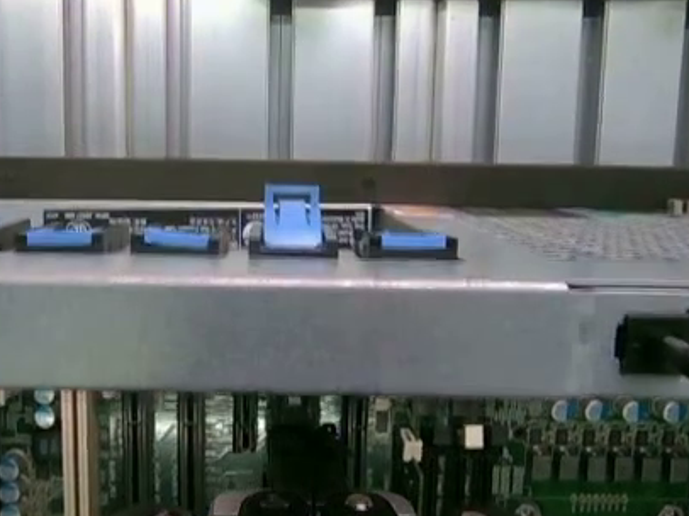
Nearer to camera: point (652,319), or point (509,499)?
Point (652,319)
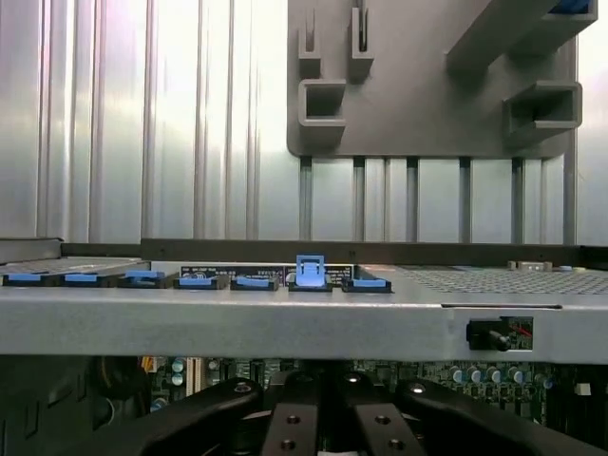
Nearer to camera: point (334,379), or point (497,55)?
Point (334,379)
